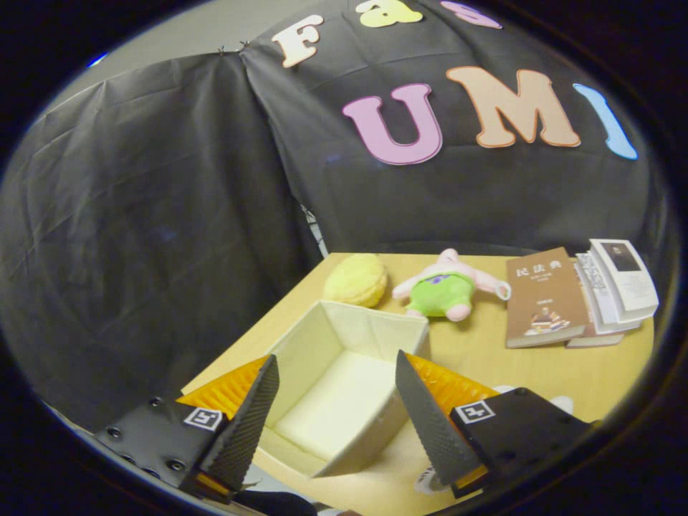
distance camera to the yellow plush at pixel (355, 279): 21.6 in
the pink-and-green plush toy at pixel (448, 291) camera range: 15.9 in
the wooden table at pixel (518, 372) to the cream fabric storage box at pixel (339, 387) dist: 12.9 in
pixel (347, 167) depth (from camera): 30.9 in
